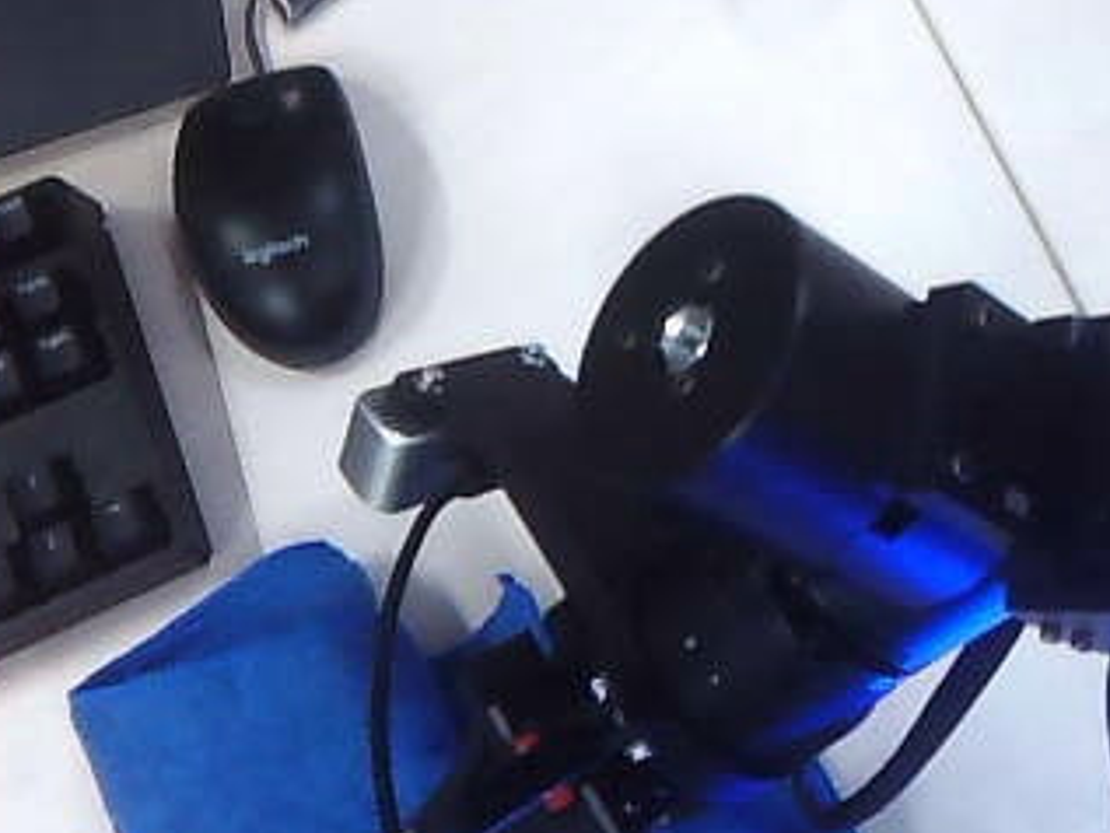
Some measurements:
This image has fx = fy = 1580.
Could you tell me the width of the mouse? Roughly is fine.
59 mm

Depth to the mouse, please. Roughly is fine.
512 mm

